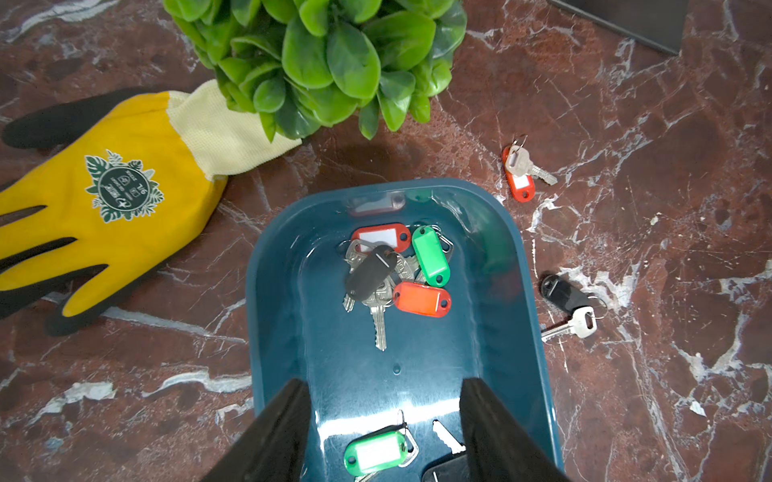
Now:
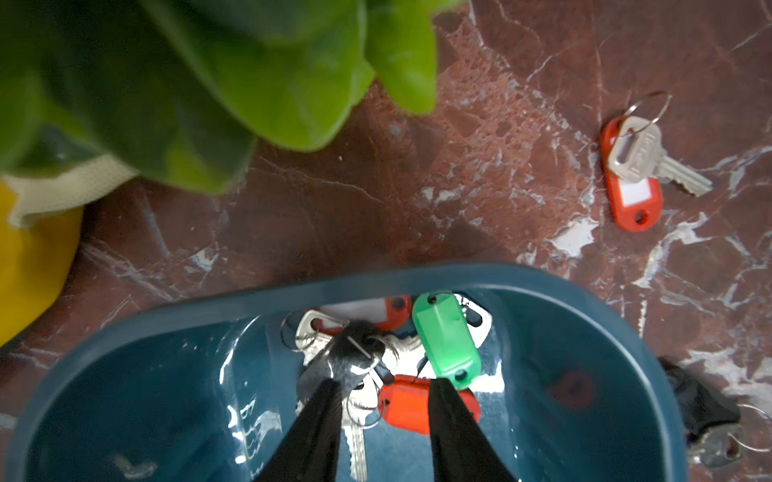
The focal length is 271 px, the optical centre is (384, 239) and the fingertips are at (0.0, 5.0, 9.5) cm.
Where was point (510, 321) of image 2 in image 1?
[464, 245]
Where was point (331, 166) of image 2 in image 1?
[366, 164]
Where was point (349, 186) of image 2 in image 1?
[375, 175]
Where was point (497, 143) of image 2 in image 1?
[452, 156]
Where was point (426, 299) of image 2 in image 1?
[419, 231]
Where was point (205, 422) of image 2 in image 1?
[291, 304]
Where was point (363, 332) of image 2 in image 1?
[384, 251]
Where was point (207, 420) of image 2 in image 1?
[291, 303]
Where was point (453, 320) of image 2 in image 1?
[434, 244]
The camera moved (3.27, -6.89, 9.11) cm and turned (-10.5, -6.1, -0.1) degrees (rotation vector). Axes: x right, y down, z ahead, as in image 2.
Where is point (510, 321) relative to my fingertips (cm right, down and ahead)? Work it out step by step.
In image 1: (464, 245)
Lens distortion: small
Without the rotation = (464, 245) rotated by (10.5, 6.1, 0.1) degrees = (498, 194)
Parallax in y = 194 - 321 = -127 px
Pixels from centre = 194 - 239 = -45 px
Depth = (focal length * move down - pixels from centre * move ahead) / parallax = (271 * (-6.89) - (-45) * 9.11) / (-127) = (-1867.19 - (-409.95)) / (-127) = -1457.24 / (-127) = 11.5 cm
Right of the camera: about 5.4 cm
Down from the camera: about 3.3 cm
From the fingertips = (right, down, depth) - fingertips = (5.4, 3.3, 11.5) - (0.0, 5.0, 9.5) = (5.4, -1.7, 2.0) cm
If I closed now, would that point be between the fingertips? no
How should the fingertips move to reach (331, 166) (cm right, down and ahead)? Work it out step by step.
In image 1: (366, 164)
Lens distortion: small
Without the rotation = (366, 164) rotated by (10.5, 6.1, 0.1) degrees = (395, 107)
Parallax in x = 395 - 331 = 64 px
Pixels from centre = 395 - 384 = 11 px
Depth = (focal length * move right - pixels from centre * move ahead) / parallax = (271 * 3.27 - 11 * 9.11) / 64 = (886.17 - 100.21) / 64 = 785.96 / 64 = 12.3 cm
Right of the camera: about -2.4 cm
Down from the camera: about -3.1 cm
From the fingertips = (right, down, depth) - fingertips = (-2.4, -3.1, 12.3) - (0.0, 5.0, 9.5) = (-2.4, -8.1, 2.8) cm
If I closed now, would that point be between the fingertips? no
